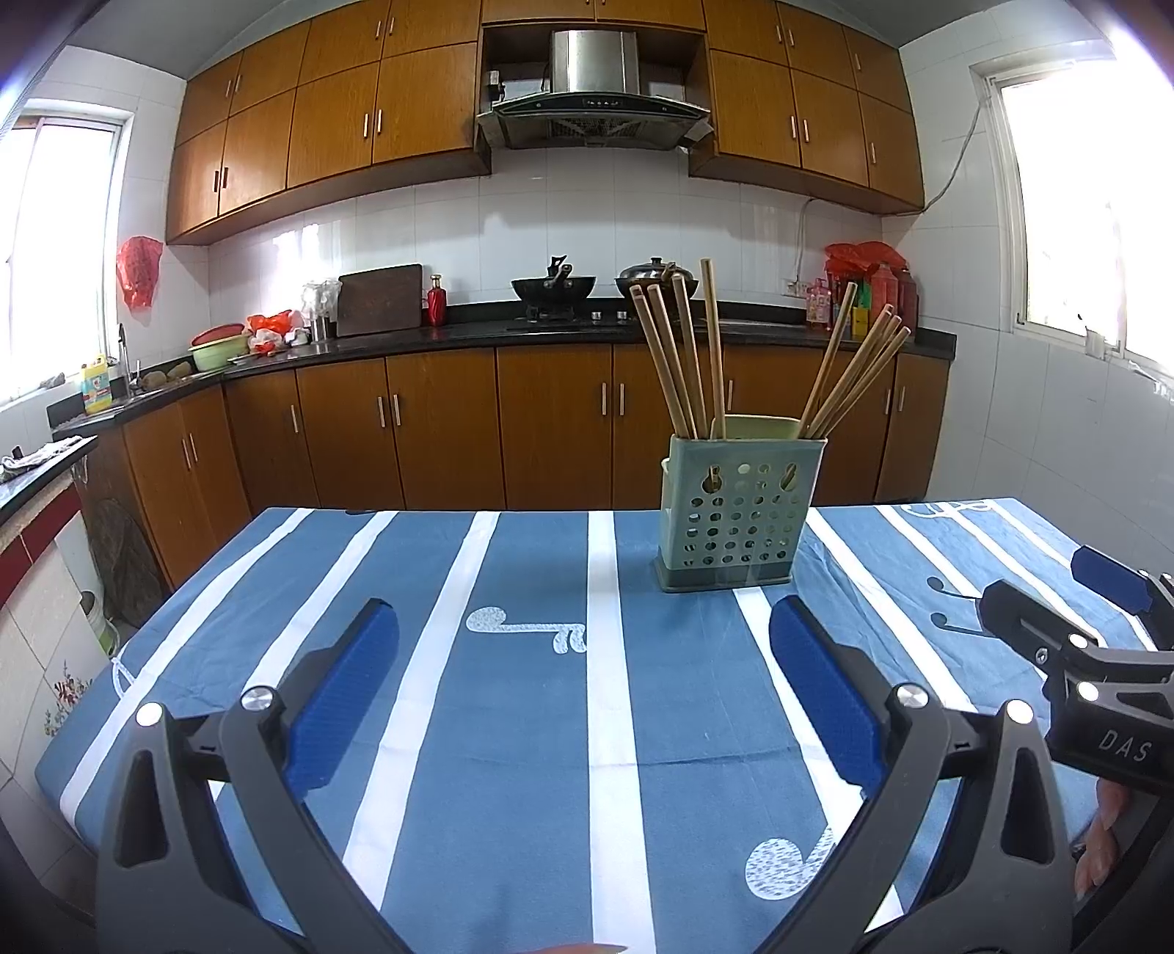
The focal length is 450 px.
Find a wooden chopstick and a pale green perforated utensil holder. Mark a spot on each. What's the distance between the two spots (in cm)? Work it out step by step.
Wooden chopstick: at (650, 329), depth ~ 27.0 cm
Pale green perforated utensil holder: at (735, 498), depth ~ 35.0 cm
Gap in the image plane ~ 13.5 cm
Depth gap = 35.0 - 27.0 = 8.0 cm
Total distance = sqrt(gap in the image plane**2 + depth gap**2) = sqrt(13.5**2 + 8.0**2) = 15.7 cm
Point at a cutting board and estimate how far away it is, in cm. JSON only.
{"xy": [381, 299], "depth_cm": 173.3}
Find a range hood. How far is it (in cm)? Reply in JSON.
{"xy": [593, 104], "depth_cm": 118.2}
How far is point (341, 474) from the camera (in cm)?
150.5
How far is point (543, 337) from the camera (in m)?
1.38
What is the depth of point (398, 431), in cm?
146.0
